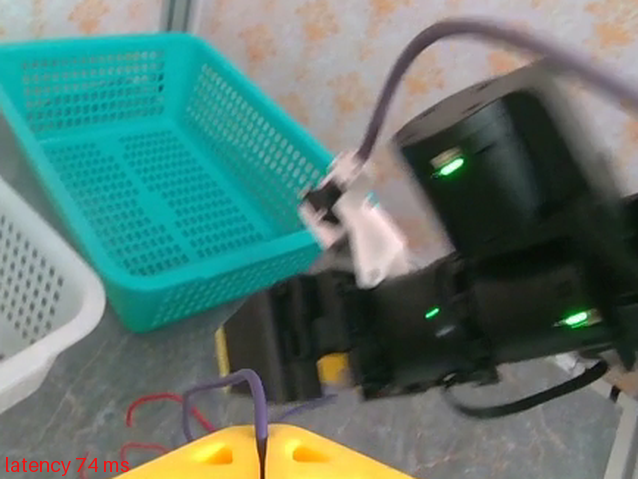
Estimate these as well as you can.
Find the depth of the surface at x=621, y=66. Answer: ~0.546m
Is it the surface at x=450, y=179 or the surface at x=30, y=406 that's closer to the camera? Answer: the surface at x=450, y=179
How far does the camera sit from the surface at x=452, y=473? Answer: ~0.472m
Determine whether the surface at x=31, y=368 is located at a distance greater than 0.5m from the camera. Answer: no
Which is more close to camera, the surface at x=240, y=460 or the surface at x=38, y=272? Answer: the surface at x=240, y=460
